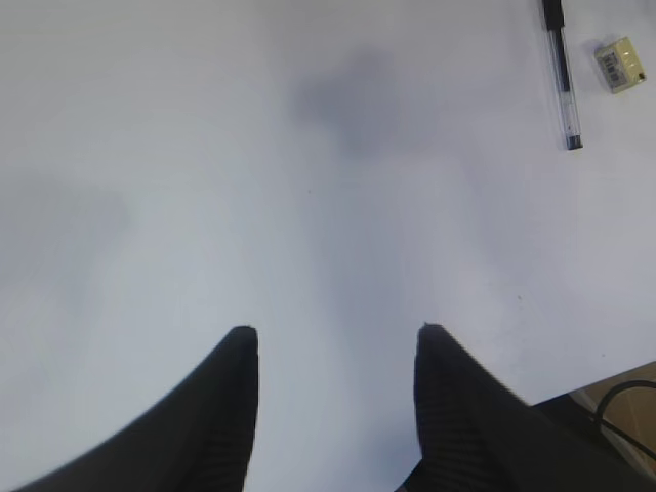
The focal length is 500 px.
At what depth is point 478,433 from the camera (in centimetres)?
7.7

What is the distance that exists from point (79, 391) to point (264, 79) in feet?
0.738

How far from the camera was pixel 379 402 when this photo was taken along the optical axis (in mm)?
329

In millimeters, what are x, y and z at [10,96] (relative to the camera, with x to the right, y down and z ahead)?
(-191, -80, 307)

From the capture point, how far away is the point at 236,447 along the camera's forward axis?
0.318ft

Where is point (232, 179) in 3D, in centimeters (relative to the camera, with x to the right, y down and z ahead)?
(-6.1, -3.2, 32.1)

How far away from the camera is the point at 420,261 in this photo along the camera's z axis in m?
0.333

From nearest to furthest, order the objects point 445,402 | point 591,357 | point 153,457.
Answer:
point 153,457, point 445,402, point 591,357

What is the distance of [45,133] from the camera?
1.015 feet

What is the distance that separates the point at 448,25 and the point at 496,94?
0.056 metres

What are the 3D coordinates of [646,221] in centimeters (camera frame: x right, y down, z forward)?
(22.0, -0.5, 35.1)

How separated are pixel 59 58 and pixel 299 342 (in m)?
0.229

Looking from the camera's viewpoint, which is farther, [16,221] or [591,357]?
[591,357]

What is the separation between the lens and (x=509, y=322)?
33.9cm

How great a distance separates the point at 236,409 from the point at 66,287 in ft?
0.847

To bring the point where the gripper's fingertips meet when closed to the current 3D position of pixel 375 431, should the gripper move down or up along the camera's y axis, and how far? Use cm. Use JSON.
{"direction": "down", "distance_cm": 9.9}

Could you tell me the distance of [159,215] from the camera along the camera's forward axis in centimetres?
31.7

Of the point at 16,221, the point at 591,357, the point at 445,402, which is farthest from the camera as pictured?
the point at 591,357

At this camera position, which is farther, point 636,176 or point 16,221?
point 636,176

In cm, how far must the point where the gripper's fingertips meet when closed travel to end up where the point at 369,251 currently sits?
21.1

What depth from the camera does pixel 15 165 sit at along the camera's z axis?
0.308 metres

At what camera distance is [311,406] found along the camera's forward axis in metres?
0.325

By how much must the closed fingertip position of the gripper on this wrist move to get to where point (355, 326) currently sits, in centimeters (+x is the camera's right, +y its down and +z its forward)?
(1.5, 3.2, 20.8)

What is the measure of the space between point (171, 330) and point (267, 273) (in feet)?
0.226

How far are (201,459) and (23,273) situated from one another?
0.289m

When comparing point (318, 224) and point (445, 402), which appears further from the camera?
point (318, 224)

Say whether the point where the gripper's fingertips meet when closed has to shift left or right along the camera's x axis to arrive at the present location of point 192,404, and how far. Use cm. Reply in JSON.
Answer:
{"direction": "left", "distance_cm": 2.5}
